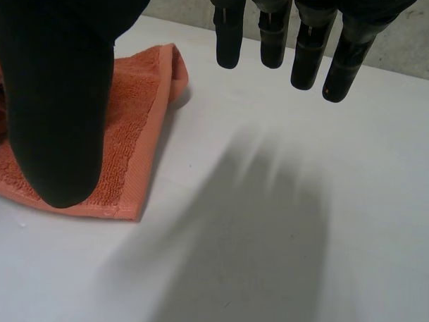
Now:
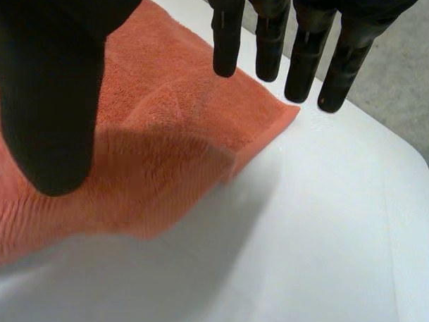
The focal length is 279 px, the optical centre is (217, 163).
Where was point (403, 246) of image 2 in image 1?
out of view
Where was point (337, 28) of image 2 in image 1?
hidden
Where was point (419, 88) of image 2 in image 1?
out of view
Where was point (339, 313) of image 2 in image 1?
out of view
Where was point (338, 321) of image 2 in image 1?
out of view
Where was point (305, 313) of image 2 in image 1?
out of view
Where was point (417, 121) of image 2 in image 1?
out of view
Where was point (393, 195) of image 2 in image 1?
out of view
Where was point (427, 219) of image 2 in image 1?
out of view
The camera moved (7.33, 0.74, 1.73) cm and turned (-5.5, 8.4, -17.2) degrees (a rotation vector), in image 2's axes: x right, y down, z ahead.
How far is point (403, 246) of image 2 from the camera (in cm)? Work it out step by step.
Match in image 1: out of view, so can't triangulate
Depth by eye ≈ 29.4 cm
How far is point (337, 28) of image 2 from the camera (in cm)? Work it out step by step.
Match in image 1: hidden, so can't triangulate
Depth by eye ≈ 54.1 cm
